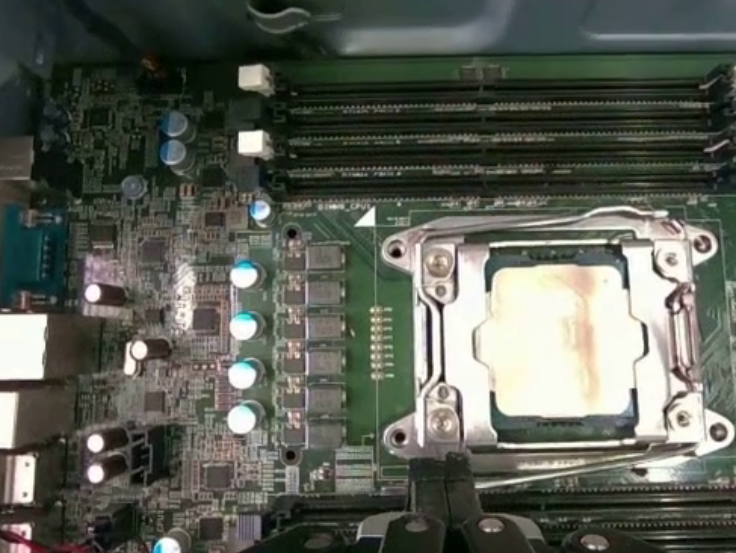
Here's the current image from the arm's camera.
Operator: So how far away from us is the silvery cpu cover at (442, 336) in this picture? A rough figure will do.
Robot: around 18 centimetres
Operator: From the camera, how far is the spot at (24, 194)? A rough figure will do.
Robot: around 19 centimetres
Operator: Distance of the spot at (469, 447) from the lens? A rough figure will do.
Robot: around 17 centimetres
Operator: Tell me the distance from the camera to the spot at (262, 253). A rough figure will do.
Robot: around 19 centimetres
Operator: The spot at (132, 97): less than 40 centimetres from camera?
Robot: yep
